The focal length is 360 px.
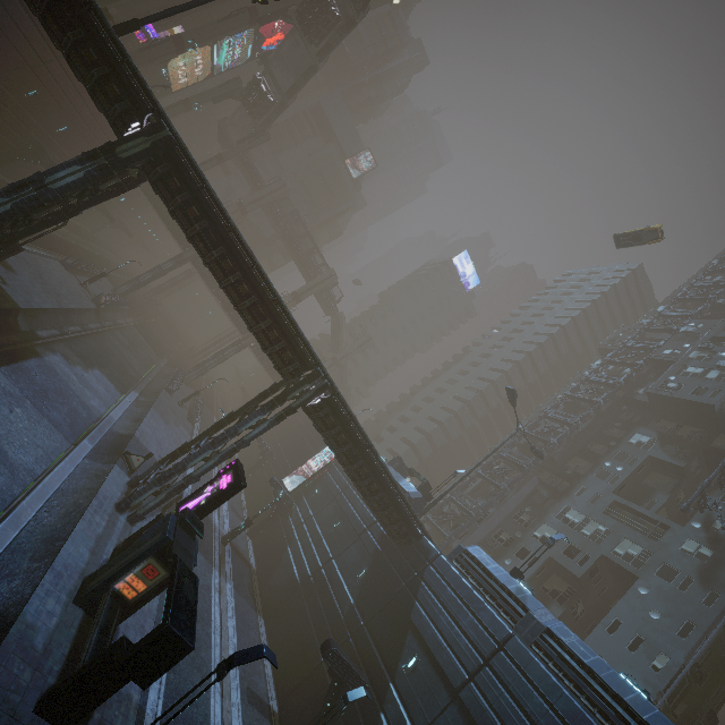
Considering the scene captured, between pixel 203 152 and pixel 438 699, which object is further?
pixel 203 152

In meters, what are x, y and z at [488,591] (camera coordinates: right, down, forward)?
(6.82, 12.38, 19.56)

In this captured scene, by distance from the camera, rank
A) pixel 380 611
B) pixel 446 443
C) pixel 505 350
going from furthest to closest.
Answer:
pixel 505 350
pixel 446 443
pixel 380 611

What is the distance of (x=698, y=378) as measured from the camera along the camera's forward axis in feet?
125

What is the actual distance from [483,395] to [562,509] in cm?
2768

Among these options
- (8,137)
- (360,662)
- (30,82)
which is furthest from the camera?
(8,137)

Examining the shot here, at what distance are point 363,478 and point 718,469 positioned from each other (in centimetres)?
3068

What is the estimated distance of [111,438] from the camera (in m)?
23.6

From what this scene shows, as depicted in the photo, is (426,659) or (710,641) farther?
(710,641)

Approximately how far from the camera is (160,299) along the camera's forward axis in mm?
78000

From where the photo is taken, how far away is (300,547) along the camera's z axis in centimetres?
2922

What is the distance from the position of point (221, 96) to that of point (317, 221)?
29102 mm

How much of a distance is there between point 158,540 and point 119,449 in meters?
12.4

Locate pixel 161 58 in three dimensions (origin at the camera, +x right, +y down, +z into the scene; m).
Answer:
(-21.42, -32.41, 38.62)

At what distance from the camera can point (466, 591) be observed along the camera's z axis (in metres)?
19.6

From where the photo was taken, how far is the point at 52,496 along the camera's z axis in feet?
52.2

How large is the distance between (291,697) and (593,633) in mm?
22394

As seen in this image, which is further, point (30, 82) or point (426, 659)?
point (30, 82)

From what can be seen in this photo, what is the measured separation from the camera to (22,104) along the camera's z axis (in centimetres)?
2884

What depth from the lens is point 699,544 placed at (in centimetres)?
2855

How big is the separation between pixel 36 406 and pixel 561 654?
28070 millimetres

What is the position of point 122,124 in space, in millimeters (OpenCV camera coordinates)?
(-10358, -10309, 15672)

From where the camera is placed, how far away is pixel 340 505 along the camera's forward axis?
31.2m
